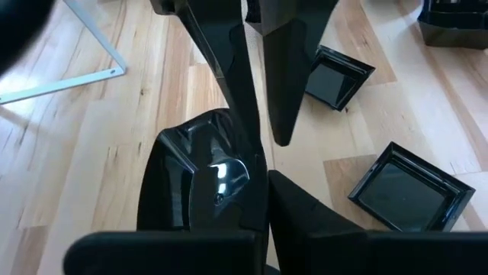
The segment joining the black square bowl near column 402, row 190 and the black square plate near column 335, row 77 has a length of 0.124 m.
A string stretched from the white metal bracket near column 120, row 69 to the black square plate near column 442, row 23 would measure 0.376 m.
